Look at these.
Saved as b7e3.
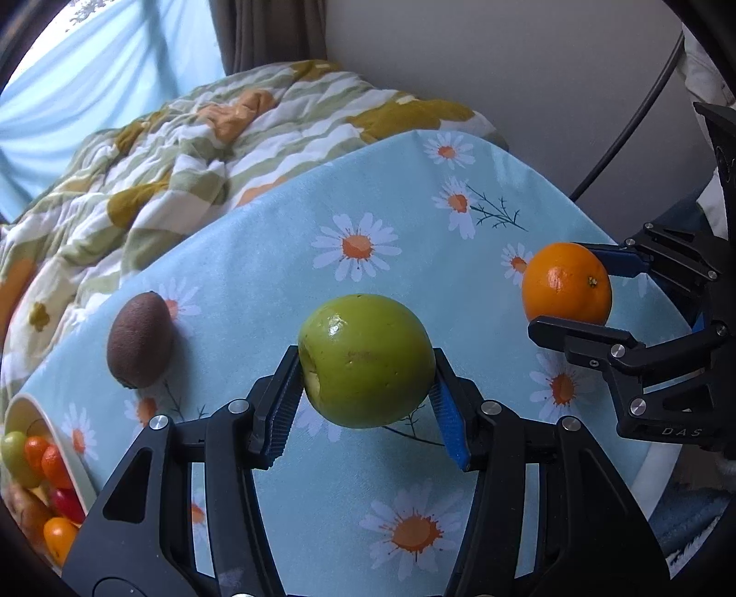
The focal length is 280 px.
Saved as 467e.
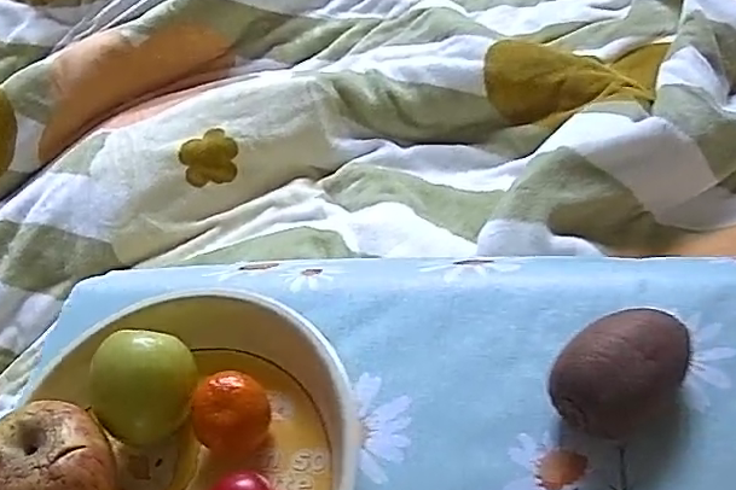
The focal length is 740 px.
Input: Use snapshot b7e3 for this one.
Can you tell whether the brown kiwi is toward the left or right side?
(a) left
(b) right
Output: a
